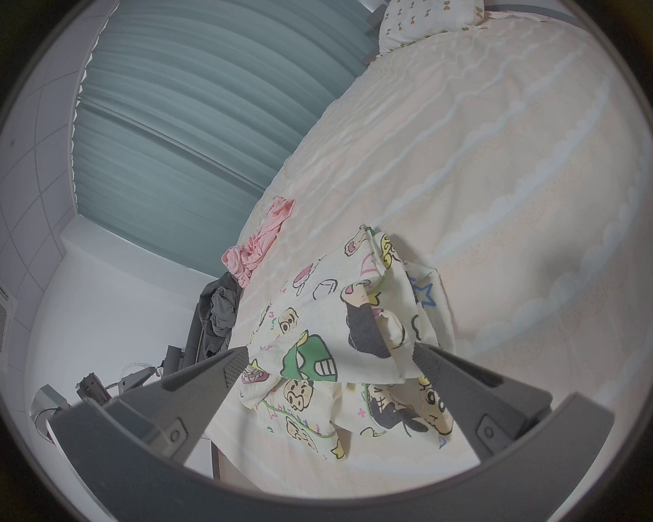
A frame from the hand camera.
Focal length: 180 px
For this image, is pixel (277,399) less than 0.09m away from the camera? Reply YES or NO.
NO
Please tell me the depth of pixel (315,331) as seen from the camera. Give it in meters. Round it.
0.11
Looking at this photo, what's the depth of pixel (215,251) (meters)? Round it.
1.96
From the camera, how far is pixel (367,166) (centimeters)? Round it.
26
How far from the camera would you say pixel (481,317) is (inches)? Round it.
3
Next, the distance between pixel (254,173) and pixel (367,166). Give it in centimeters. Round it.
143
